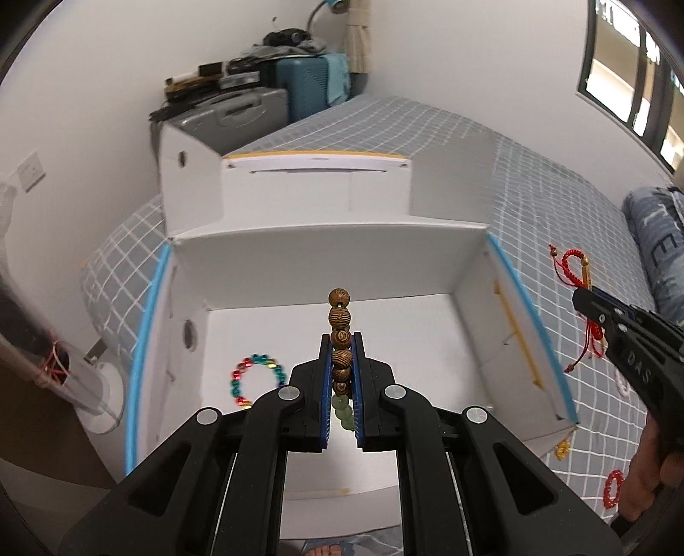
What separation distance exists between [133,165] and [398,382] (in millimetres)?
958

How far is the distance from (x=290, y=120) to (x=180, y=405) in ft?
3.213

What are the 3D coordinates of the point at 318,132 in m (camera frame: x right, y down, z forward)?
(-0.067, -0.464, 0.731)

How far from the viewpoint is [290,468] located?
20.0 cm

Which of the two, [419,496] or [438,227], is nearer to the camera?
[419,496]

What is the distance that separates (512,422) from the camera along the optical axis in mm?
210

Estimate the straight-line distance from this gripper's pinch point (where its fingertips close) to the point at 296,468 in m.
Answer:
0.164

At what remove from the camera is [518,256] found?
43.5 centimetres

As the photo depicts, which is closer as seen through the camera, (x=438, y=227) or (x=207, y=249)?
(x=207, y=249)

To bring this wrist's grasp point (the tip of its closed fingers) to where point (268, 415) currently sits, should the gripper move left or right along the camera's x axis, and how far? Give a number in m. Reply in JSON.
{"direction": "left", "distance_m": 0.019}

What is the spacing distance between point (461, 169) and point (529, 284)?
0.830 ft

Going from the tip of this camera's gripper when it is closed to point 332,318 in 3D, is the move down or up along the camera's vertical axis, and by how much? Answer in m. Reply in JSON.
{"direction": "up", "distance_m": 0.019}

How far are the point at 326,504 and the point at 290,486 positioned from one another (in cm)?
3.9

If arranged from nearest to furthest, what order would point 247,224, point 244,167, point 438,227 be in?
point 247,224, point 438,227, point 244,167

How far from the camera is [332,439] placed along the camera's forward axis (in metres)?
0.223

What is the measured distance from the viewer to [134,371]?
132mm

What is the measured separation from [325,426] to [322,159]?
435mm

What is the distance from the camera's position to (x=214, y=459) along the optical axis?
0.162 feet

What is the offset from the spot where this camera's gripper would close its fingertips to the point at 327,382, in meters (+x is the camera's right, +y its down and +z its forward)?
(-0.004, -0.002, -0.049)

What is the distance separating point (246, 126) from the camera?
68.9cm

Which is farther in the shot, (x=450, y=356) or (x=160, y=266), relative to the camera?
(x=450, y=356)

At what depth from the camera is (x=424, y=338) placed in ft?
0.989

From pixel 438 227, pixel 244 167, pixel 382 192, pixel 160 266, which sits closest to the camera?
pixel 160 266

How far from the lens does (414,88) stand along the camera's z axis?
37.19 inches

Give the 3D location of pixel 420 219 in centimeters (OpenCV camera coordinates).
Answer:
(8.2, -6.2, 25.4)

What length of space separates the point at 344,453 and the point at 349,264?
7.59 inches

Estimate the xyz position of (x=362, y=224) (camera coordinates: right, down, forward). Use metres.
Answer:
(0.021, -0.051, 0.236)
